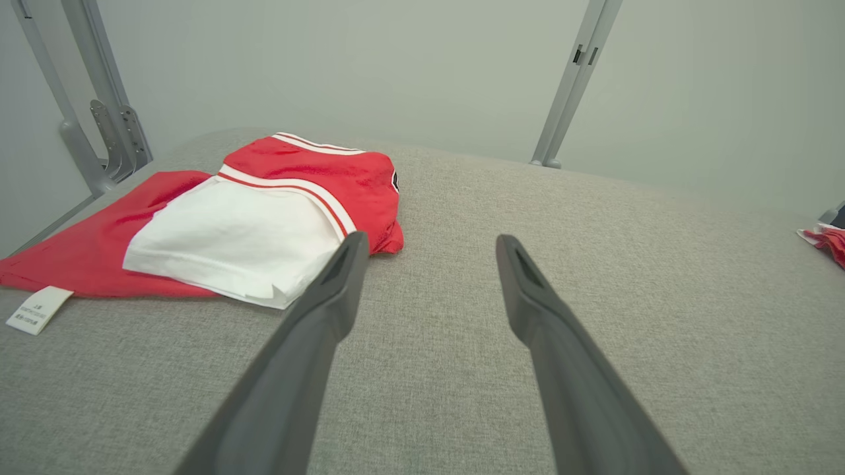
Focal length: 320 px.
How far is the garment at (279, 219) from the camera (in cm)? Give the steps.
Actual span ≈ 18.3 cm
Edges: (166, 276), (392, 163)
Apparent span = √((392 − 166)² + (276 − 163)²) = 253 px
Distance = focal length × actual span / apparent span = 320 × 18.3 / 253 = 23.1 cm
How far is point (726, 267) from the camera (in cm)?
31.1
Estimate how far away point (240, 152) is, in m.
0.27
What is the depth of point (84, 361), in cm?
17.4
